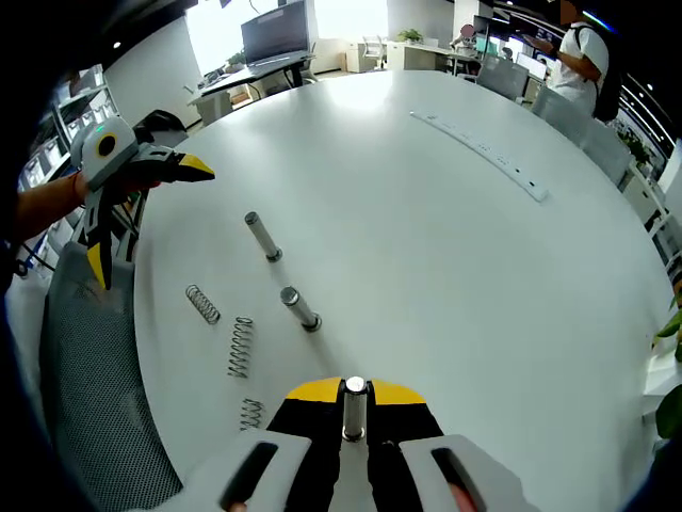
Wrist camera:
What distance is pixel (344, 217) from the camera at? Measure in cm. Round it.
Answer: 23 cm
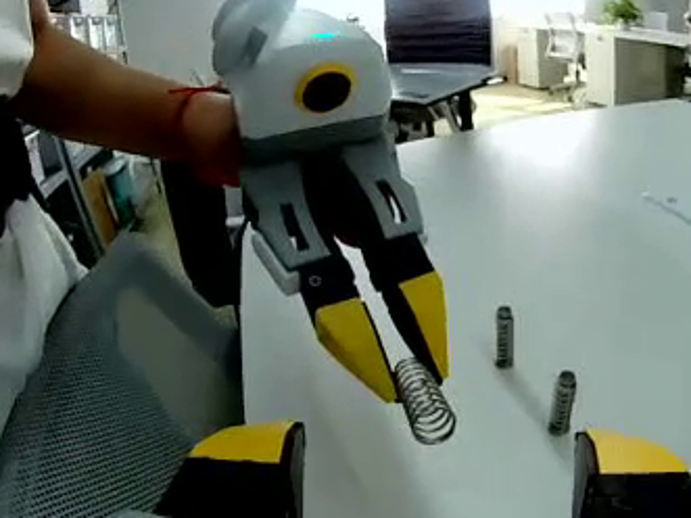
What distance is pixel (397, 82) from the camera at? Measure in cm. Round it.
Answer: 97 cm
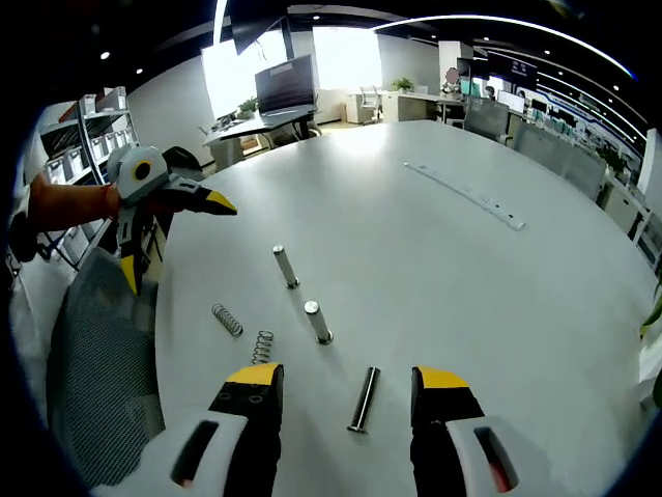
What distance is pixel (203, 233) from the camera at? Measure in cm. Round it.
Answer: 38 cm
